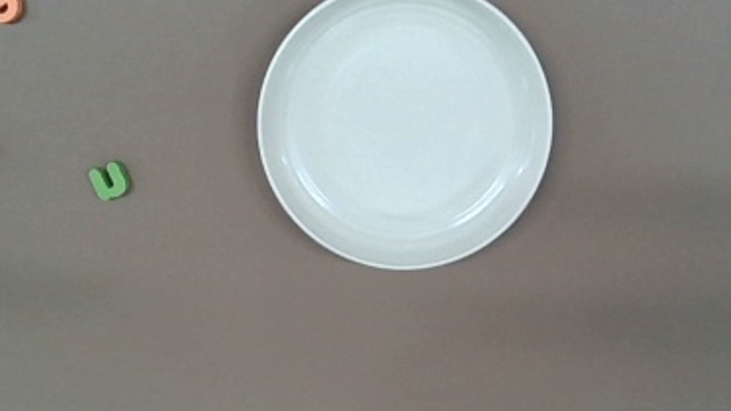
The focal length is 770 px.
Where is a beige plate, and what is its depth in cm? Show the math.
Location: (406, 124)
Opposite edges: (257, 125), (553, 125)
Apparent span = 553 − 257 = 296 px
True span ≈ 20.0 cm
Distance = focal length × true span ÷ apparent span = 770 × 20.0 ÷ 296 = 52.0 cm
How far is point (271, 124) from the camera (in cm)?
52.4
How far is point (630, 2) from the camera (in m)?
0.51
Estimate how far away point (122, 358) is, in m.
0.60
